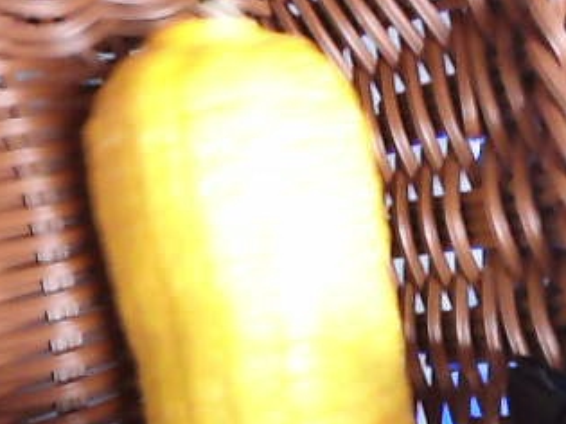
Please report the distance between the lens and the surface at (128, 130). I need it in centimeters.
12.6 centimeters

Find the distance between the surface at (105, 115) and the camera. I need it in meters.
0.130 meters

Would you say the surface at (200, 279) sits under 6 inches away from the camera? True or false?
true

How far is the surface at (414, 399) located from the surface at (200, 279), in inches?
2.1 inches

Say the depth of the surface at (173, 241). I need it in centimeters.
12.4 centimeters

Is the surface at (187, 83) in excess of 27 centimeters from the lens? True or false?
false

